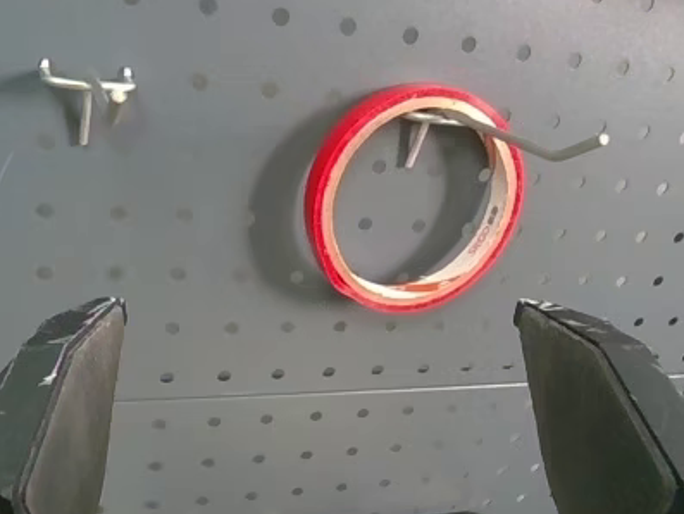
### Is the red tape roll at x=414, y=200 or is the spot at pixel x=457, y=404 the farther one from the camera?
spot at pixel x=457, y=404

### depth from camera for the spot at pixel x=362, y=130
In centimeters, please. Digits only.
25.1

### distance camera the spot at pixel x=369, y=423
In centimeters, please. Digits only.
33.8

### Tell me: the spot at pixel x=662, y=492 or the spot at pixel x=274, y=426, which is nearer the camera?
spot at pixel x=662, y=492

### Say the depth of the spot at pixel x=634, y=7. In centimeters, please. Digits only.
28.8

